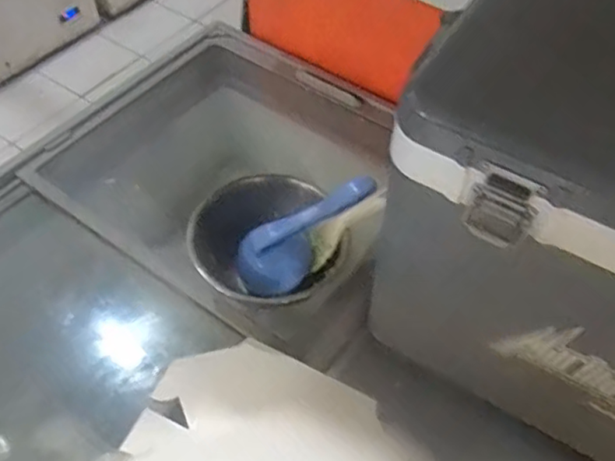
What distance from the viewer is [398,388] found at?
71.8 centimetres

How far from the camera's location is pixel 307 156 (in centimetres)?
110.8

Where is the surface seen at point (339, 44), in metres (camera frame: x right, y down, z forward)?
(0.055, -0.323, 1.070)

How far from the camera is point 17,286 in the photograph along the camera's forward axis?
0.844 m

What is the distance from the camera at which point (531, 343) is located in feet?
1.810

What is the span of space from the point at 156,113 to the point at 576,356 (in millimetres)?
750

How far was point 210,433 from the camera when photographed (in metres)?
0.599

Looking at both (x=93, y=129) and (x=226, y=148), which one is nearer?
(x=93, y=129)

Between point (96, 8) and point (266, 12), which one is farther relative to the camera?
point (96, 8)

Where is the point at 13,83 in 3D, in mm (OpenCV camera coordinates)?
(-964, -481, 2013)

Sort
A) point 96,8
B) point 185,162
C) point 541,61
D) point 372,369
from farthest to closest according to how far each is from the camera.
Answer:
1. point 96,8
2. point 185,162
3. point 372,369
4. point 541,61

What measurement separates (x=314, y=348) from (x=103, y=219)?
347 mm

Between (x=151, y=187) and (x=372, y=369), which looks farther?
(x=151, y=187)

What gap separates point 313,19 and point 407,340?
60.9cm

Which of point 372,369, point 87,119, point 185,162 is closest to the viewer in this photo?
point 372,369

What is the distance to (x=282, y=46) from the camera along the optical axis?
1110 mm

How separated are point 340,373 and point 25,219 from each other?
48.3 cm

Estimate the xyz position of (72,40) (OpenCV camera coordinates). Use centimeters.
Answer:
(-84.0, -67.8, 219.7)

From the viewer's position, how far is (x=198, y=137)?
3.467 feet

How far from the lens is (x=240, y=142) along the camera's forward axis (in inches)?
42.47

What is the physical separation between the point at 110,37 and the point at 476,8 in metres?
2.044

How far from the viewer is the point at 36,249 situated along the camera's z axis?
85.0cm

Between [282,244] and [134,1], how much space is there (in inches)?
73.87
